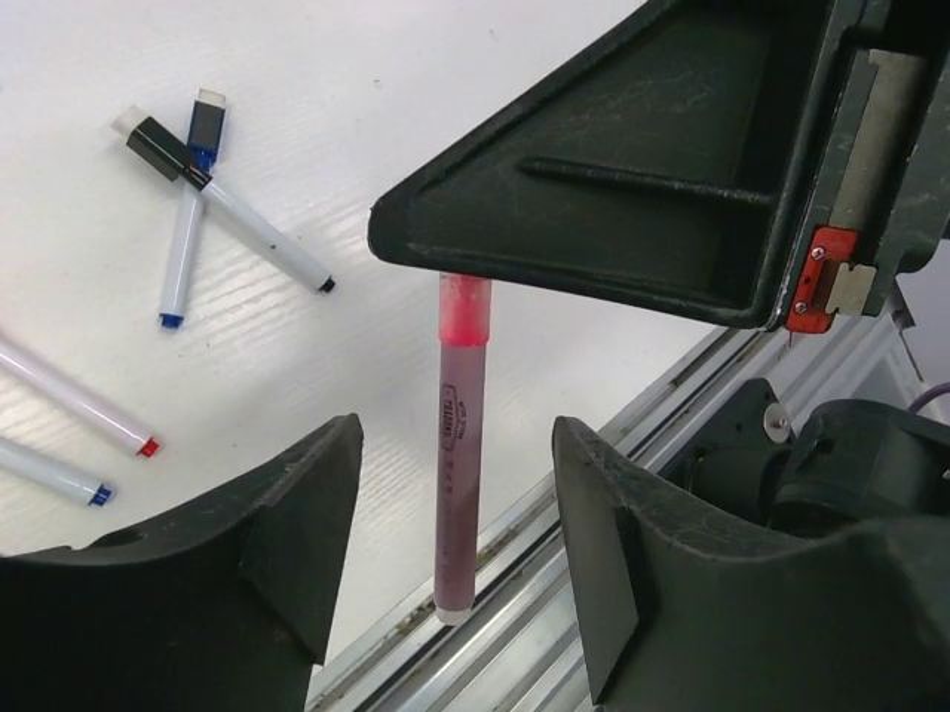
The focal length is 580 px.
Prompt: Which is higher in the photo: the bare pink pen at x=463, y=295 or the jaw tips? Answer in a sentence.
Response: The bare pink pen at x=463, y=295 is higher in the photo.

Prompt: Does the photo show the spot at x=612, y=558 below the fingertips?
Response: Yes.

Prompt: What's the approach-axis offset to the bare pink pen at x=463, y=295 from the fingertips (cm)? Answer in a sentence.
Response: The fingertips would come level with the bare pink pen at x=463, y=295 after a forward move of 1.4 cm.

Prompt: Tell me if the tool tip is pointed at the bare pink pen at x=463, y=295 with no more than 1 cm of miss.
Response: No

